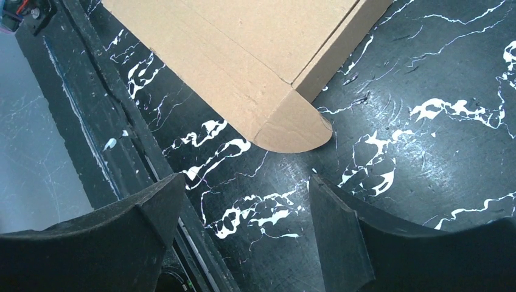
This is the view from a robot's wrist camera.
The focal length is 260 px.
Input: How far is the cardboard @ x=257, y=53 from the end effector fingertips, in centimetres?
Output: about 12.9 centimetres
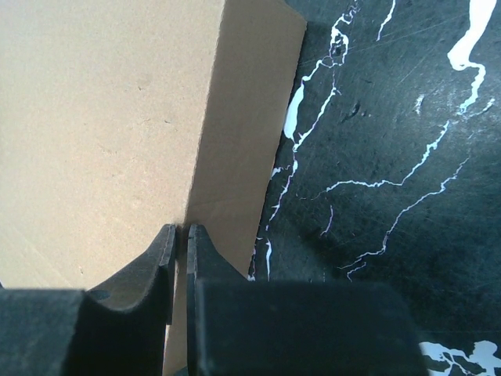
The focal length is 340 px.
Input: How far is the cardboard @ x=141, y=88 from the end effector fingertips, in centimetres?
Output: about 6.8 centimetres
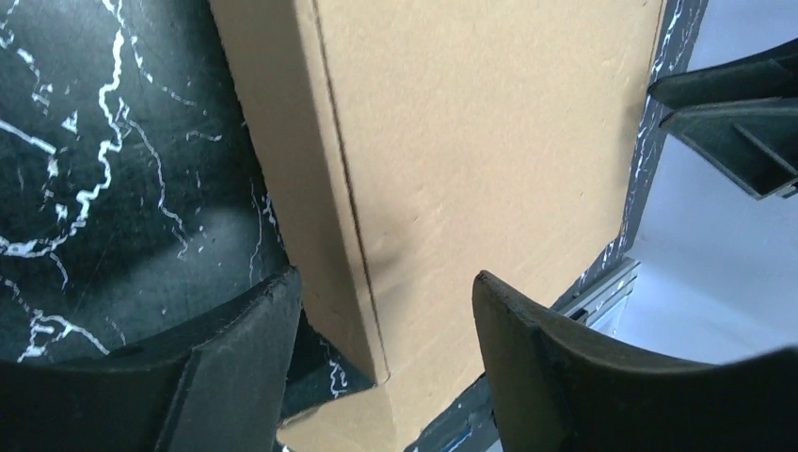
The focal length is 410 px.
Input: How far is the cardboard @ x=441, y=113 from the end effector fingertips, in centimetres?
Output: about 6.4 centimetres
